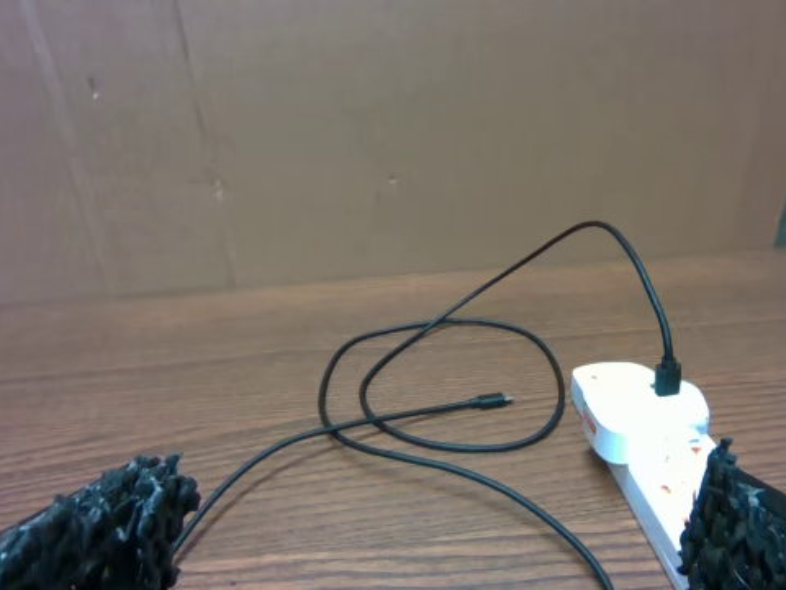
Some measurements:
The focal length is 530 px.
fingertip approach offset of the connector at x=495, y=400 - 25.9 centimetres
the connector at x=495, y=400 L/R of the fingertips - right
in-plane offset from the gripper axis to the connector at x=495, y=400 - right 3.9 centimetres, down 16.9 centimetres
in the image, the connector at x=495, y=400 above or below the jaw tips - above
